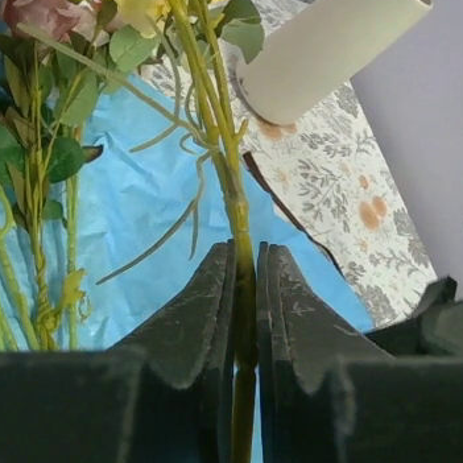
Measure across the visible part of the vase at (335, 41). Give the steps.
Actual size ≈ 8.6 cm
Opposite edges: (307, 6), (358, 71)
Apparent size = √((358 − 307)² + (71 − 6)²) = 83 px
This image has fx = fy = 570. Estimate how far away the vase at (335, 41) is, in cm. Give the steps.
Depth = focal length × actual size / apparent size = 570 × 8.6 / 83 = 59.1 cm
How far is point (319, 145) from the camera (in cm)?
72.8
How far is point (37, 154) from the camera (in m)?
0.381
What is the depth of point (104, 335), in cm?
38.3
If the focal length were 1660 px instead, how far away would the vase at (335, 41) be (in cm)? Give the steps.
Depth = focal length × actual size / apparent size = 1660 × 8.6 / 83 = 172.0 cm
